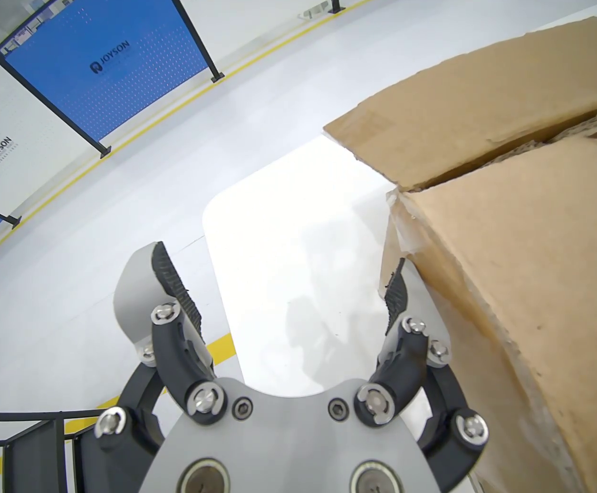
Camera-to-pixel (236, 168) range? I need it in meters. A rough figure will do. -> The distance from the camera to pixel (236, 168) is 1.5 meters.
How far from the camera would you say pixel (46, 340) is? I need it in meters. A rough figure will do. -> The range from the camera to pixel (46, 340) is 1.2 meters.
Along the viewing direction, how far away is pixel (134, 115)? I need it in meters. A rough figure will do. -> The depth of pixel (134, 115) is 2.1 meters.
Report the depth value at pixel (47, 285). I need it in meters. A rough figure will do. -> Seen from the camera, pixel (47, 285) lies at a depth of 1.5 meters.
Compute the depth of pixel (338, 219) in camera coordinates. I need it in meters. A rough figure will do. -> Relative to the camera, pixel (338, 219) sits at a depth of 0.3 meters.
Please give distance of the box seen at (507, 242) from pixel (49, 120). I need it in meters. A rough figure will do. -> The segment joining the box seen at (507, 242) and pixel (49, 120) has a length of 3.1 meters.
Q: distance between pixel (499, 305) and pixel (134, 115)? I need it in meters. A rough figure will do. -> Measured point to point, pixel (499, 305) and pixel (134, 115) are 3.0 meters apart.
